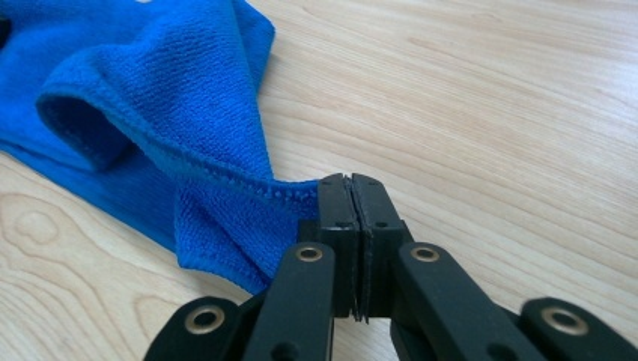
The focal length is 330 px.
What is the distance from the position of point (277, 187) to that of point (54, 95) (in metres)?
0.087

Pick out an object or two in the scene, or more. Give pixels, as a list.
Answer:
- cloth [173, 142]

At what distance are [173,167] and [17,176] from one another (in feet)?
0.344

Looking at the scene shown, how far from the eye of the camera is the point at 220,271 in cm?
10.9

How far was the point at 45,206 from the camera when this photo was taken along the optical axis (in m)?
0.154

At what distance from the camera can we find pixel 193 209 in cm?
12.9

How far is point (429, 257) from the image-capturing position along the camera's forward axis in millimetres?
70

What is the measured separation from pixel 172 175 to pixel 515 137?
168 millimetres

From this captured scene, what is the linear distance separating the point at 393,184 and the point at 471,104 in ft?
0.249

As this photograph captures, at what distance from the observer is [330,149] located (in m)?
0.169

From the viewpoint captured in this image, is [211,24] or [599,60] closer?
[211,24]

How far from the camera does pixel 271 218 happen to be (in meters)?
0.128

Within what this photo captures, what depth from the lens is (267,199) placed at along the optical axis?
0.403 feet

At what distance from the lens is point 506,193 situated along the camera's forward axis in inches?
5.90

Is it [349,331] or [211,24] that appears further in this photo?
[211,24]

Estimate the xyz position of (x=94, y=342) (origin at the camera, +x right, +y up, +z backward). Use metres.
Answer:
(-0.081, -0.059, -0.117)

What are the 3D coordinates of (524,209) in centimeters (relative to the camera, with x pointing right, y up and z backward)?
(9.1, -1.3, -14.4)

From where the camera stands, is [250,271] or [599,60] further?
[599,60]
